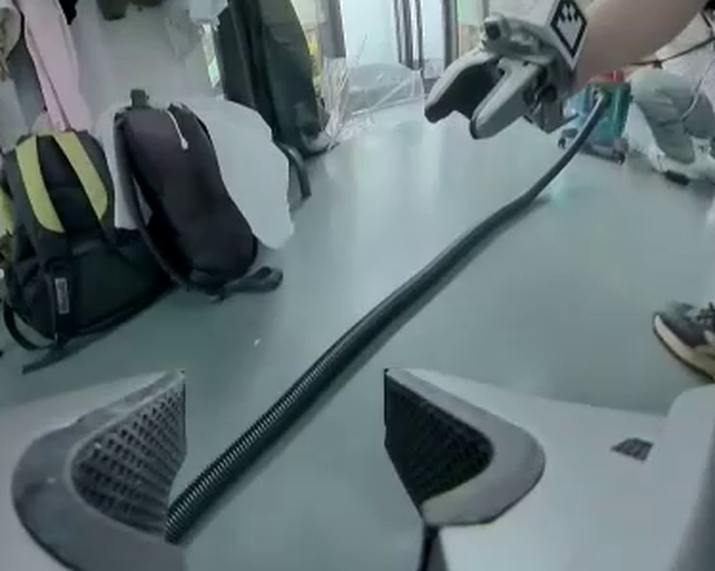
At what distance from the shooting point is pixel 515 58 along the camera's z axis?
23.9 centimetres

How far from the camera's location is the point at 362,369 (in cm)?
46.8

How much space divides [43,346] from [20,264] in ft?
0.582

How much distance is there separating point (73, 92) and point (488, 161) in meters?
1.371

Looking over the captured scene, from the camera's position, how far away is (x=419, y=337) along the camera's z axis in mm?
515

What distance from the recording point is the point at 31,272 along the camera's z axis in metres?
0.329

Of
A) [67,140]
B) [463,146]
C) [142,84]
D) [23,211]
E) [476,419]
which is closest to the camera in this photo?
[476,419]

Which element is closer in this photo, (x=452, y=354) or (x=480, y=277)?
(x=452, y=354)

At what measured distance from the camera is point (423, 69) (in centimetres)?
212.5

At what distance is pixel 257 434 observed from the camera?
14.09 inches

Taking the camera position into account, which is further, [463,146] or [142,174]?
[463,146]

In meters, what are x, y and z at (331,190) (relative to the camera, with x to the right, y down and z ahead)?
(-0.080, -0.323, 0.946)

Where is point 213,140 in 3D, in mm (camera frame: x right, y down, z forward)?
(-248, -255, 423)

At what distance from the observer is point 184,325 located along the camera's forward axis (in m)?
0.518

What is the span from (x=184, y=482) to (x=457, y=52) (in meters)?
3.496

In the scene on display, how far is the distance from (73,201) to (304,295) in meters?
0.506

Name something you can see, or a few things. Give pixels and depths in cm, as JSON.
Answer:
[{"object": "hose", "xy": [402, 295], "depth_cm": 52.9}]

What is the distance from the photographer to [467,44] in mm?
2465
